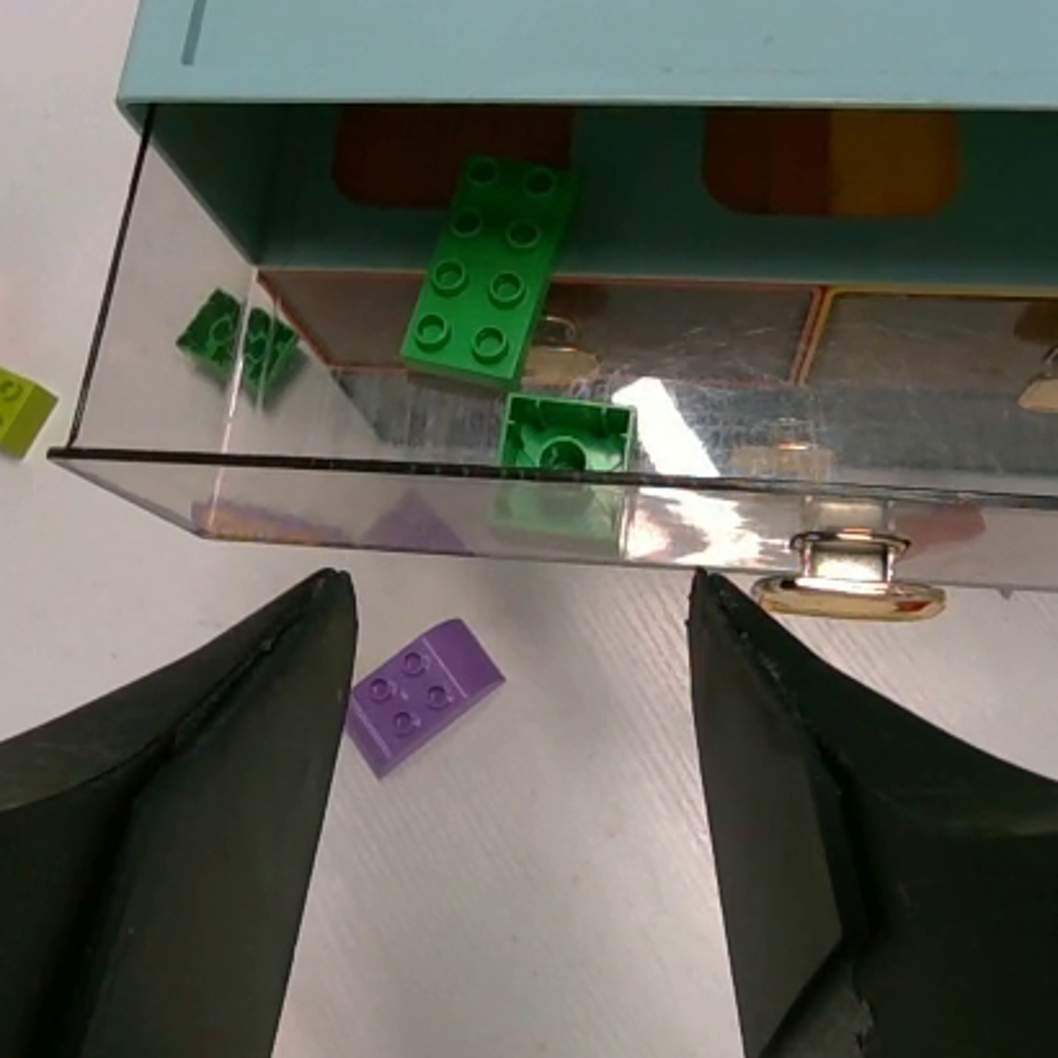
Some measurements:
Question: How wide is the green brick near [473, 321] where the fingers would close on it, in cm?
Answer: ~3.2 centimetres

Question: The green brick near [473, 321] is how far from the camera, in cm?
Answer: ~26.8 centimetres

